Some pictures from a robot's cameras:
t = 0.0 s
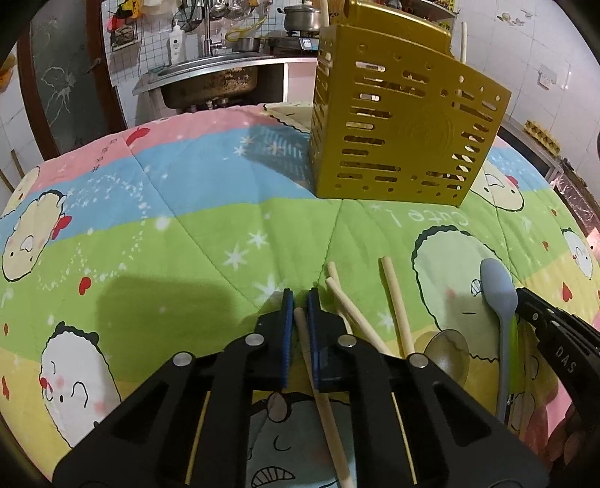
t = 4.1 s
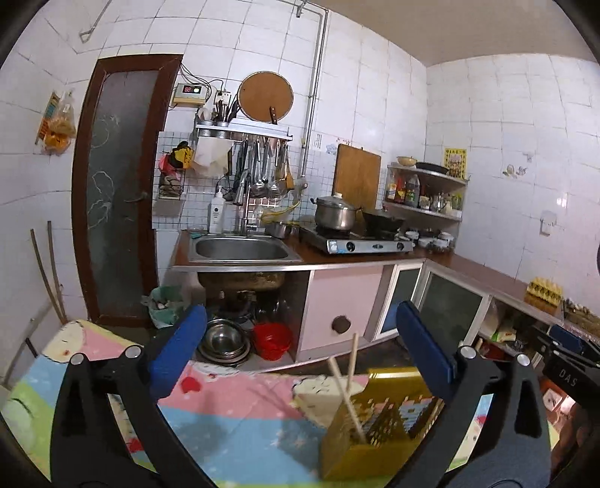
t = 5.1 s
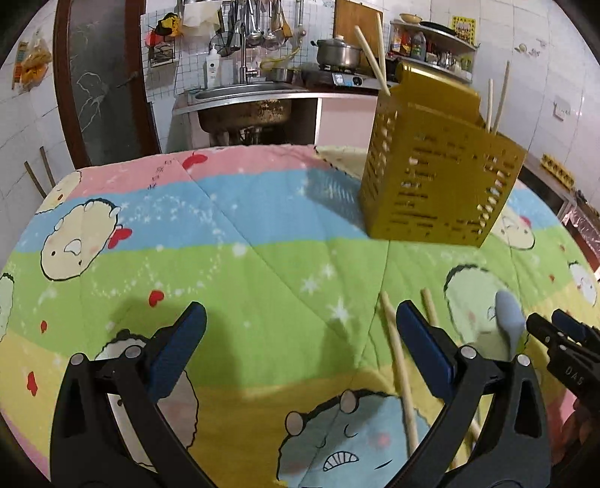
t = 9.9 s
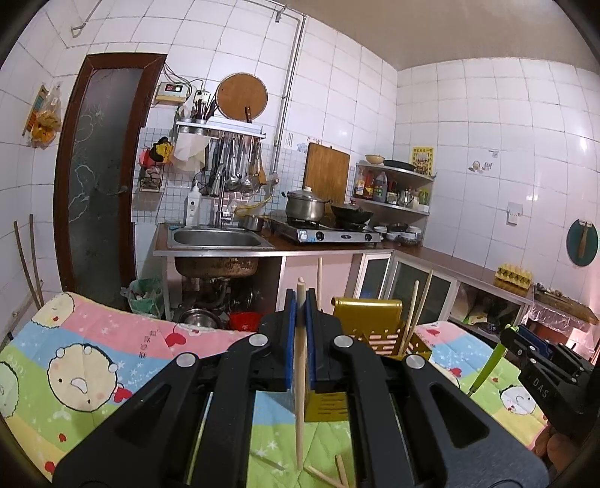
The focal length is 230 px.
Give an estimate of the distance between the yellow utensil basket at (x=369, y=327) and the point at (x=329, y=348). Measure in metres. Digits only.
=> 0.263
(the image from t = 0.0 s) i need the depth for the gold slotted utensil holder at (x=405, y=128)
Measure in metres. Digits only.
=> 0.135
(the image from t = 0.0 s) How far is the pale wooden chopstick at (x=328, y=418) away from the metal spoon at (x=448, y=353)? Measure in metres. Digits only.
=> 0.077
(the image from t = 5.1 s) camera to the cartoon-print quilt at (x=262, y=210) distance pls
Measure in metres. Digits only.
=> 0.229
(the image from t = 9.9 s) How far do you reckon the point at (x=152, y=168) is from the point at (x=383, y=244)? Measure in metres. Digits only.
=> 1.673
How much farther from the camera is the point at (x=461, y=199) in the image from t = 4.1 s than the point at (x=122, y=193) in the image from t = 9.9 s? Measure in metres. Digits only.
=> 0.545
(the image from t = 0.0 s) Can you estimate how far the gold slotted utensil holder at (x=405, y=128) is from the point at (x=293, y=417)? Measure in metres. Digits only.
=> 0.183
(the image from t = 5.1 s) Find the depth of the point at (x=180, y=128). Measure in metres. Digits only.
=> 1.179
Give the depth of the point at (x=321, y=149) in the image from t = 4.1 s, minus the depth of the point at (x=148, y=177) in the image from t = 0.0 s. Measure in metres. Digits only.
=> 1.373
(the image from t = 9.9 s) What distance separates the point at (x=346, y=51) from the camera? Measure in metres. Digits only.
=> 1.652
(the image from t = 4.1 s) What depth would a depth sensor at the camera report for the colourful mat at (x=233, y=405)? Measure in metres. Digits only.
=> 0.290
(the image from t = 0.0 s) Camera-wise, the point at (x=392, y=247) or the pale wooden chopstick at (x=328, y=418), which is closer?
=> pale wooden chopstick at (x=328, y=418)
